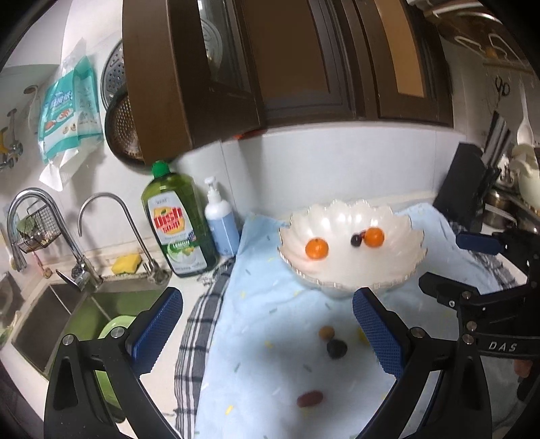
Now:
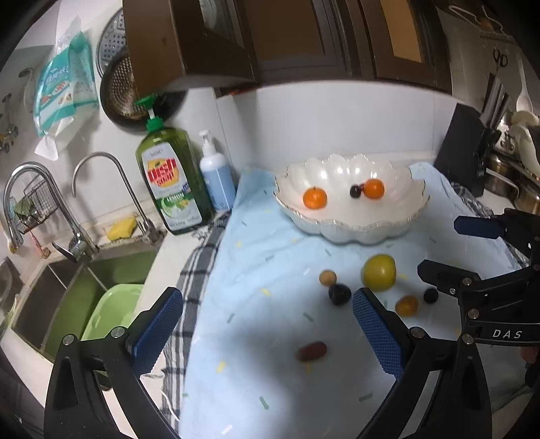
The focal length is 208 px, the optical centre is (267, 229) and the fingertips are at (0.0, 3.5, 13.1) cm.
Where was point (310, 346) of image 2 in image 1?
[308, 395]
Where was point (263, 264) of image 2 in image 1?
[266, 317]
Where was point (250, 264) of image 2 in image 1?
[254, 316]
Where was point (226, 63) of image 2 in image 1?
[233, 119]
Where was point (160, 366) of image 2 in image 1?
[172, 406]
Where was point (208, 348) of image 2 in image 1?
[216, 393]
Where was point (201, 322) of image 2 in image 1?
[209, 370]
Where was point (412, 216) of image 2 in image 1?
[409, 273]
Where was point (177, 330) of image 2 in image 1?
[187, 375]
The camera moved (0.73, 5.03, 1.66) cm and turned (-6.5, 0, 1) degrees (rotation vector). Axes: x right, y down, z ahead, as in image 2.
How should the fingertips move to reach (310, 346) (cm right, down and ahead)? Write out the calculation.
Match in image 1: (308, 395)
Lens distortion: too large to triangulate
Depth ≈ 18.9 cm
Right of the camera ≈ 4.5 cm
Down from the camera ≈ 12.2 cm
From the fingertips = (right, down, depth) - fingertips = (4.5, 12.2, 18.9) - (0.0, 3.5, 13.1) = (4.5, 8.7, 5.8) cm
Would the fingertips close on that exact spot? no
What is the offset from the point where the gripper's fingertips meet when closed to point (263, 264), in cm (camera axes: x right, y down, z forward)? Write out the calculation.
Match in image 1: (266, 317)
Lens distortion: too large to triangulate
Depth ≈ 30.6 cm
Right of the camera = (x - centre x) · depth / focal length = (263 - 267) · 30.6 / 208 = -0.6 cm
Down from the camera = (y - centre y) · depth / focal length = (264 - 229) · 30.6 / 208 = 5.1 cm
From the fingertips = (right, down, depth) - fingertips = (-0.6, 5.1, 30.6) - (0.0, 3.5, 13.1) = (-0.6, 1.6, 17.5) cm
Would the fingertips close on that exact spot? no
